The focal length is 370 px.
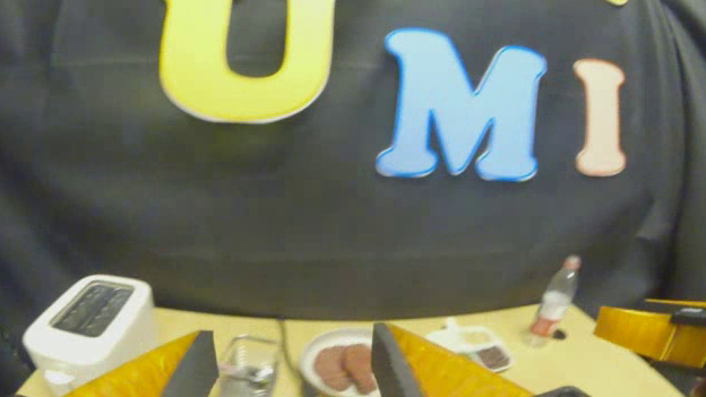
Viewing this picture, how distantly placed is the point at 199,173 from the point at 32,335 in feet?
1.332

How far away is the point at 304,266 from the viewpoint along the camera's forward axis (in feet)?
2.243

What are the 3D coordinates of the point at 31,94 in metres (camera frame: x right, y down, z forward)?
(-0.562, -0.205, 0.424)

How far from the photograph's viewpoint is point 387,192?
2.152 ft

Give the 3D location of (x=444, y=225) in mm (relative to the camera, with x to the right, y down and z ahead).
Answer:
(175, 60, 673)

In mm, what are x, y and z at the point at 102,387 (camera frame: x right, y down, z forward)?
(-72, 69, 76)

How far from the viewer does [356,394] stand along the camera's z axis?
17.83 inches

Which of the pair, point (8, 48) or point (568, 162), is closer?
point (8, 48)

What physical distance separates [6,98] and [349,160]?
66.8cm

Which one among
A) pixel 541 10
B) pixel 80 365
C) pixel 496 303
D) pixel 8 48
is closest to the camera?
pixel 80 365

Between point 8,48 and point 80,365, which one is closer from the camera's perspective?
point 80,365

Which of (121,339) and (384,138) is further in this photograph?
(384,138)

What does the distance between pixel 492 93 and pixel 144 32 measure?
612 mm

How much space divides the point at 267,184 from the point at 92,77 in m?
0.381

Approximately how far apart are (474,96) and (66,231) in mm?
827

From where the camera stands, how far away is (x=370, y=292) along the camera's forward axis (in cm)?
73.7

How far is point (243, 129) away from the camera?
560mm

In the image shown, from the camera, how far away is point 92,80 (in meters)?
0.459

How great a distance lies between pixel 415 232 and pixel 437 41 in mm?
397

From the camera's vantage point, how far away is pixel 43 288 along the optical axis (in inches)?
22.88

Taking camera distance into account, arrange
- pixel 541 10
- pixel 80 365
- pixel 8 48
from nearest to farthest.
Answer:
1. pixel 80 365
2. pixel 8 48
3. pixel 541 10

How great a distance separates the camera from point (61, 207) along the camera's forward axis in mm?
527

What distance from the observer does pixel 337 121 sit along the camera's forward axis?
588mm
